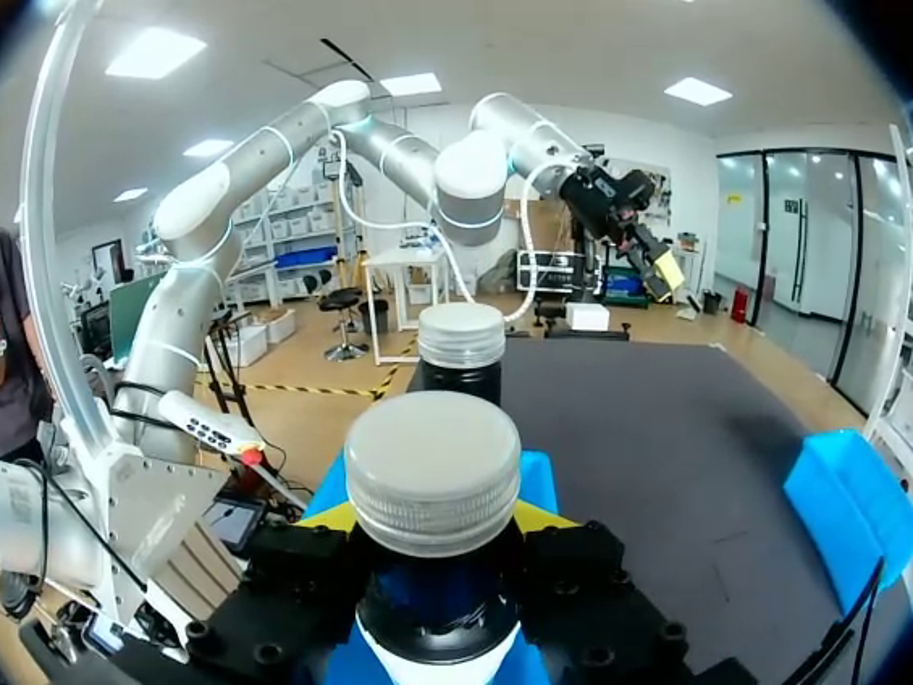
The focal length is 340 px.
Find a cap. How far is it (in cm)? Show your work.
Position in the image: (432, 456)
Endpoints: (348, 474), (519, 474)
Size in pixels = 519 - 348 = 171 px
True size ≈ 3.9 cm
Depth = focal length · true size / size in pixels = 340 · 3.9 / 171 = 7.8 cm
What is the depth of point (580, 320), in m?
2.43
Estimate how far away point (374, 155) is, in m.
0.52
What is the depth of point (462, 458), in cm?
7.5
